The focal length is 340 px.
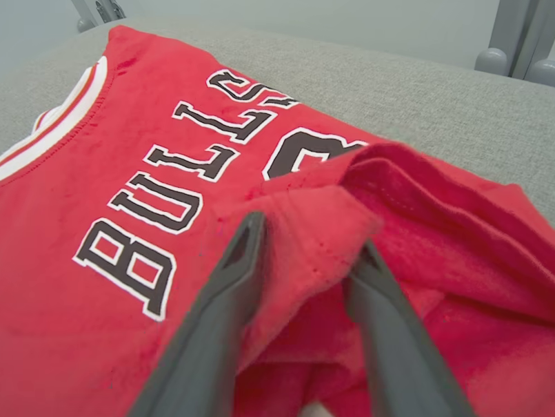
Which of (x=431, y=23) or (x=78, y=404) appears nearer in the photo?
(x=78, y=404)

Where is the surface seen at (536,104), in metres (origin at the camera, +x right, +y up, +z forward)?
(0.168, 0.067, 0.209)

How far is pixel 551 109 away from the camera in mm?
203

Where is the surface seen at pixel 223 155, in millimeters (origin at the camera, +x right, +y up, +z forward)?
(-30, 30, 191)

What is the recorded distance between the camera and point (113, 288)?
0.158 metres

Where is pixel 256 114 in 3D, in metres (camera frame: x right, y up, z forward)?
(-0.013, 0.057, 0.203)

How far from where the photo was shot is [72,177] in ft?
0.671

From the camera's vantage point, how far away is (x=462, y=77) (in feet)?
0.804

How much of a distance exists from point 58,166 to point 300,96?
163mm

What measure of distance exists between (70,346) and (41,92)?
11.47 inches

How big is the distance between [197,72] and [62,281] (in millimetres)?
148

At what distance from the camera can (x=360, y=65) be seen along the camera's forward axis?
10.63 inches

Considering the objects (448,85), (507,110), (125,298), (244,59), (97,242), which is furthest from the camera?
(244,59)

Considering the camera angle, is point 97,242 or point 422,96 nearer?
point 97,242

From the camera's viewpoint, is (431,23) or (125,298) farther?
(431,23)

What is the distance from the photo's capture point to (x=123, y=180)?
200 millimetres

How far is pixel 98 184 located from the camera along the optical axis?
0.200 metres

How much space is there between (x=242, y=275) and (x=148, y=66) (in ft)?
0.702

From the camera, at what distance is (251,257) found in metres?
0.089

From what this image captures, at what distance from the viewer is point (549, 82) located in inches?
17.44

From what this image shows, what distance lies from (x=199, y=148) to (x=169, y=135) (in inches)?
1.04

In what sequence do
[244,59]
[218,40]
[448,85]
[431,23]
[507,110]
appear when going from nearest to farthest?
[507,110], [448,85], [244,59], [218,40], [431,23]

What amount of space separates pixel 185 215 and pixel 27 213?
9.9cm
